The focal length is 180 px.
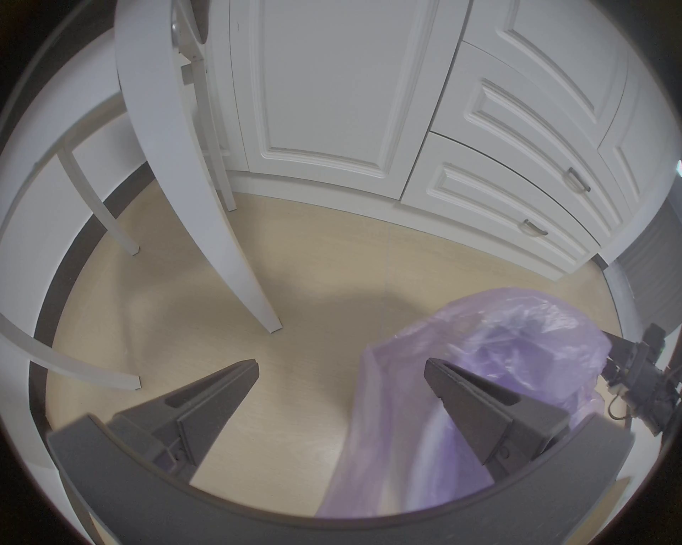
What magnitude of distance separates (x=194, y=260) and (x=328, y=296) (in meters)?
0.332

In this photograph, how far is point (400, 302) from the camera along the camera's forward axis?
38.3 centimetres

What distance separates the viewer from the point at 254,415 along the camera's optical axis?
0.779ft

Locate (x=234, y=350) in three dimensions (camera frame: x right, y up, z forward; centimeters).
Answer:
(-19.0, -13.9, 28.8)

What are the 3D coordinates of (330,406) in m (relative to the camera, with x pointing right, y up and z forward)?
(-0.016, -0.220, 0.264)

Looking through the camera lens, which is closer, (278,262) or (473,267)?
(278,262)

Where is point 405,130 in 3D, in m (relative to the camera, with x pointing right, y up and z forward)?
(0.125, 0.273, 0.287)

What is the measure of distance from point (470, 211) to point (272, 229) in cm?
50.7

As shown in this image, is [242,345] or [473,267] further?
[473,267]

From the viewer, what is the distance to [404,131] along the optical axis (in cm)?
29.0

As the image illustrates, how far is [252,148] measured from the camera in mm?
367

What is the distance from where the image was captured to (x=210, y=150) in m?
0.309

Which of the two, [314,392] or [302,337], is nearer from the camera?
[314,392]

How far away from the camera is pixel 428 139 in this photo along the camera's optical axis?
0.945 ft

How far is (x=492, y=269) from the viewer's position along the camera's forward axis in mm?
469

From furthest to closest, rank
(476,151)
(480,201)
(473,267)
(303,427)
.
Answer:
(473,267)
(480,201)
(476,151)
(303,427)

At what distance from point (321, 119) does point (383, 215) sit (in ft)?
0.942

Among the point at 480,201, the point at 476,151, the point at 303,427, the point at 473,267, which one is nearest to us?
the point at 303,427

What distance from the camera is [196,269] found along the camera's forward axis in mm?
357

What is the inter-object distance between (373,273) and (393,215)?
18.6cm

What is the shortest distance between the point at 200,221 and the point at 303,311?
0.271 m

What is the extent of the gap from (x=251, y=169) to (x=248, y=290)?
402mm

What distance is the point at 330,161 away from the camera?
0.381 m
